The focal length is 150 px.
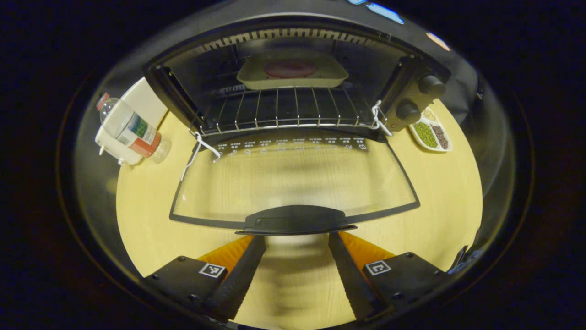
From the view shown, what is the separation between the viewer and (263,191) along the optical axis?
180 mm

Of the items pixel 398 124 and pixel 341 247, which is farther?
pixel 398 124

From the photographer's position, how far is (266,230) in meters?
0.110

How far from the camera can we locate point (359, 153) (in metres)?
0.199

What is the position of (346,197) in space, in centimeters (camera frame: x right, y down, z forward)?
(6.8, 4.3, 17.4)

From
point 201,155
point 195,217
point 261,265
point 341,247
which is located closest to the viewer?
point 341,247

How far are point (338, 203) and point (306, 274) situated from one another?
0.113 meters

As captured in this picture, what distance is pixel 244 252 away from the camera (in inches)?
3.78

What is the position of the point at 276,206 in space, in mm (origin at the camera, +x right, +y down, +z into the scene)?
(-20, 54, 172)

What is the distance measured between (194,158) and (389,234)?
0.324m

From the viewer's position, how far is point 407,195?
170 mm

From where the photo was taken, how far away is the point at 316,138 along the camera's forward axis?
0.688 feet

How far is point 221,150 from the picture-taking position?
0.205 meters

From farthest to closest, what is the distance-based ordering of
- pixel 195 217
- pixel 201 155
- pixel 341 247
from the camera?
pixel 201 155
pixel 195 217
pixel 341 247

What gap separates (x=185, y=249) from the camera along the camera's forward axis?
142 millimetres

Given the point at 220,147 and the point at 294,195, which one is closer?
the point at 294,195

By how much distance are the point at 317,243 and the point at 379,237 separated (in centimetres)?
8.7

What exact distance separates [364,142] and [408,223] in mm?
162

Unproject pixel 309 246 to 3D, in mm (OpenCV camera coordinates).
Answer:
(20, 108, 151)

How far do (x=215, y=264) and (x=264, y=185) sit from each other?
0.125 meters

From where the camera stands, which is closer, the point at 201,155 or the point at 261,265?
the point at 261,265

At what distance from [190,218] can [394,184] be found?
304mm

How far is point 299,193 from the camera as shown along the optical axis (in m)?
0.178
